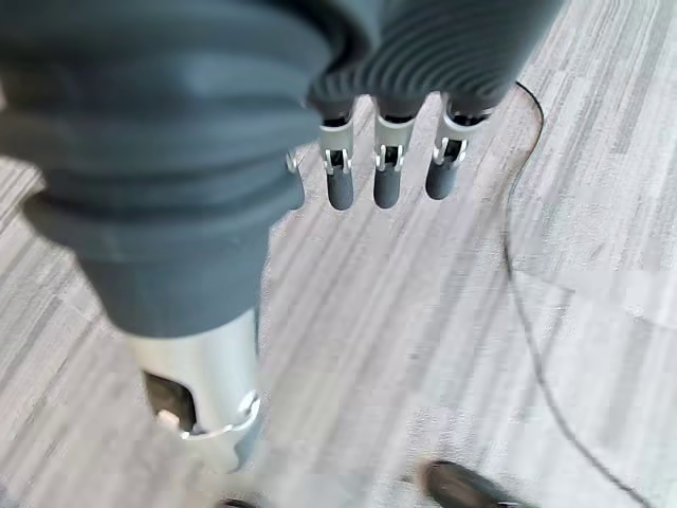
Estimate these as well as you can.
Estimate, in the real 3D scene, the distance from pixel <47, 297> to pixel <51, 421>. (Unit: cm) approximately 25.6 centimetres
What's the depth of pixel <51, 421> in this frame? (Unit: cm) approximately 62.3 centimetres
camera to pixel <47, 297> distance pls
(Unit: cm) approximately 71.5 centimetres
